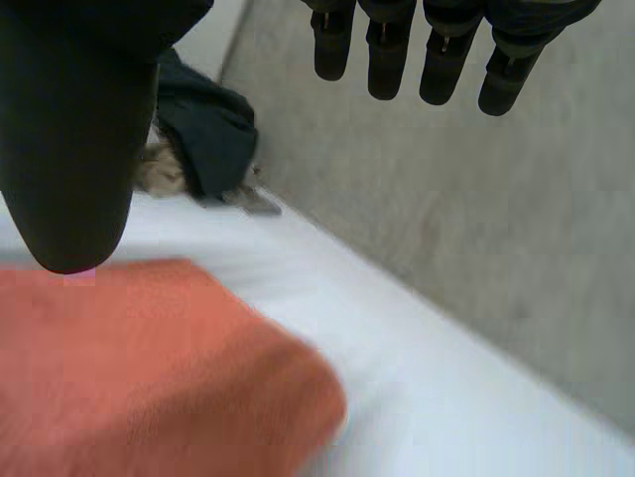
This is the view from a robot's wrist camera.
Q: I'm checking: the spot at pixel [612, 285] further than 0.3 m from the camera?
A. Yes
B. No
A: A
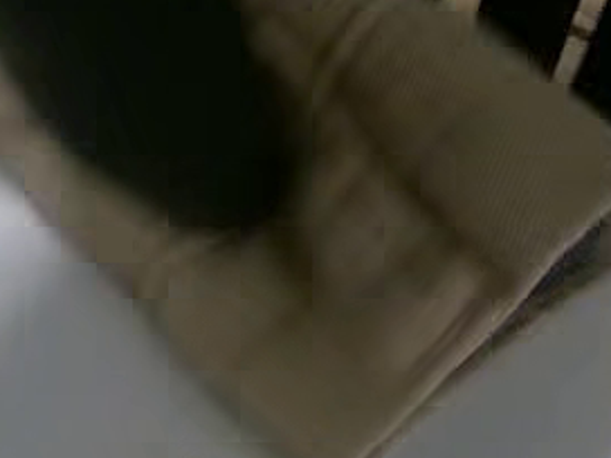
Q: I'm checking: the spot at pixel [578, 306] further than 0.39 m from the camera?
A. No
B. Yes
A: A
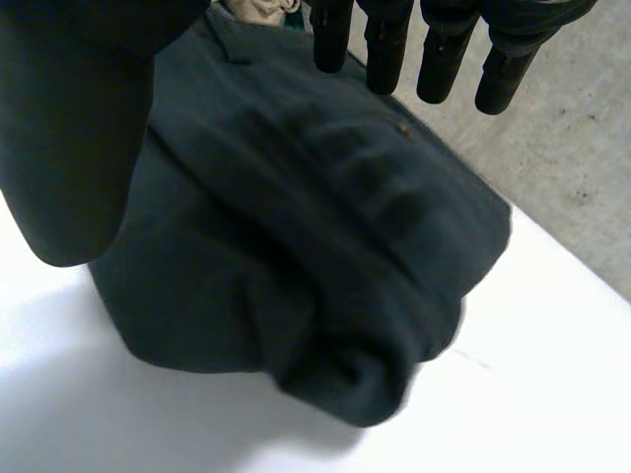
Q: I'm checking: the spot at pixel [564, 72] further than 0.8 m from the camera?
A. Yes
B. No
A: B
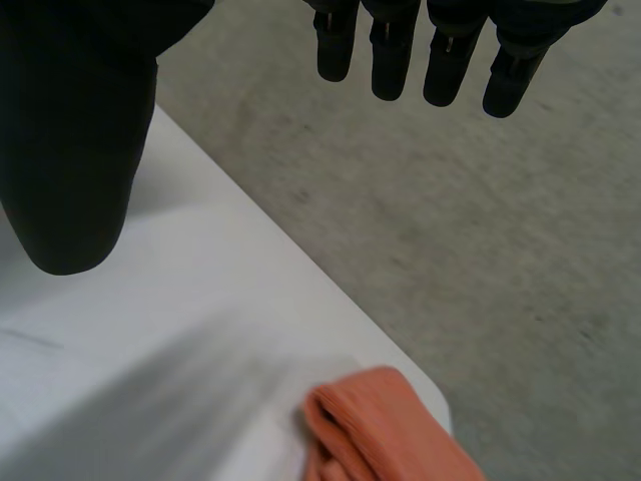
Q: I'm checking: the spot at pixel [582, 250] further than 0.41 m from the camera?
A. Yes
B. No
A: A
